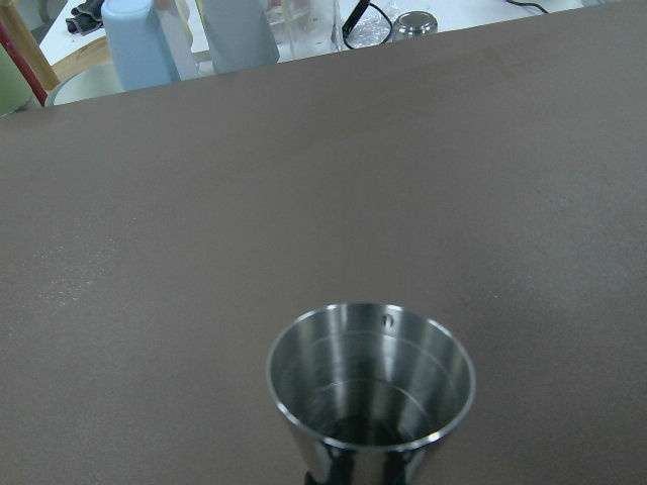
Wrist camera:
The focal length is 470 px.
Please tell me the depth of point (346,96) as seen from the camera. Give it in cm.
40.5cm.
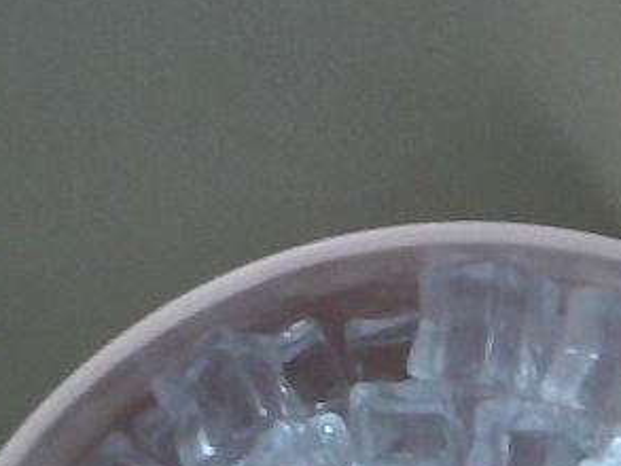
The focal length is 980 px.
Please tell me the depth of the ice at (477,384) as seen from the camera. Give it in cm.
21.1cm.
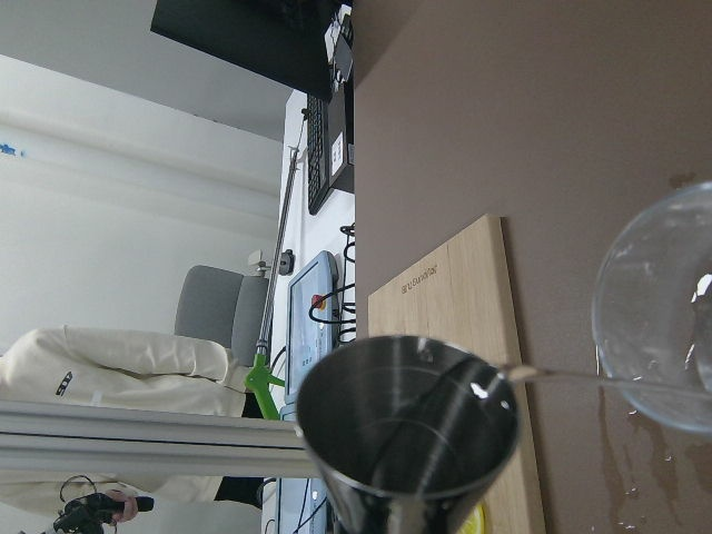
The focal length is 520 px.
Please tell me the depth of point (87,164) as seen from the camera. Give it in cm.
242.8cm.
